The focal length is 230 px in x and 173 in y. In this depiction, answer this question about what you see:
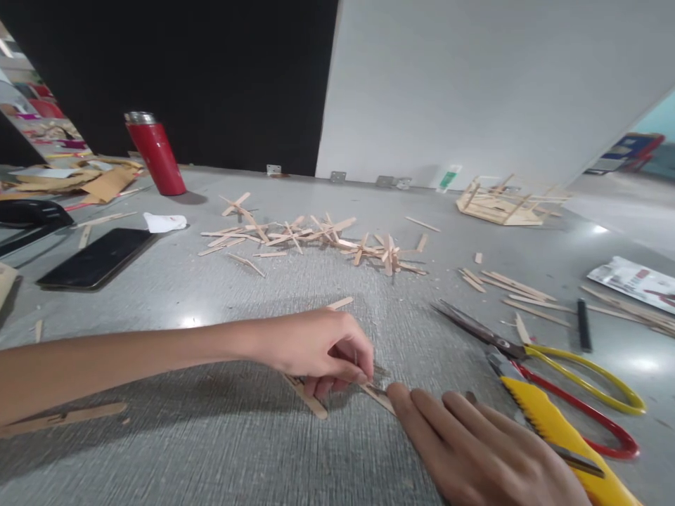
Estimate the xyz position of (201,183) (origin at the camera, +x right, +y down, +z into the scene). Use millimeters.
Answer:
(-390, -268, 602)

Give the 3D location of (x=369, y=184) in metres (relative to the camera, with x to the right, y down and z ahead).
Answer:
(0.103, -0.302, 0.781)

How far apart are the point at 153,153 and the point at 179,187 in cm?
10.4

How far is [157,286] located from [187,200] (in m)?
0.338

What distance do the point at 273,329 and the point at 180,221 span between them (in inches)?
14.63

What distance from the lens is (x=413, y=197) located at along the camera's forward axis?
0.725 m

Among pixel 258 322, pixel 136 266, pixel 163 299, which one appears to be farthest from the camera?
pixel 136 266

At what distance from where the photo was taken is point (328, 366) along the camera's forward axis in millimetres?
200

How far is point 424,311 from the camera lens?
335mm

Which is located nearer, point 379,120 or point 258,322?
point 258,322

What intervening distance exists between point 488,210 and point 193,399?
0.776 metres

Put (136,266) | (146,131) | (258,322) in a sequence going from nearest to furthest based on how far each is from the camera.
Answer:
(258,322) < (136,266) < (146,131)

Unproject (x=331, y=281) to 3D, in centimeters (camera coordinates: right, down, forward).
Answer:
(-1.0, 5.9, 35.3)

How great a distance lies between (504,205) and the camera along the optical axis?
2.362 feet

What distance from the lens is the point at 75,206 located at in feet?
1.334

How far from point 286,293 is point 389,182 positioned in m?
0.658

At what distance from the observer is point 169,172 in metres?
0.468

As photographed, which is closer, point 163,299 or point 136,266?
point 163,299

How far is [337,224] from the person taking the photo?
1.443 feet

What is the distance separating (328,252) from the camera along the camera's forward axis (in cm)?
41.7

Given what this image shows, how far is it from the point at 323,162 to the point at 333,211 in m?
0.291

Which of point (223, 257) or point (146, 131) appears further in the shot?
point (146, 131)

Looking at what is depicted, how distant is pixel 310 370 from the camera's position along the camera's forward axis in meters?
0.189
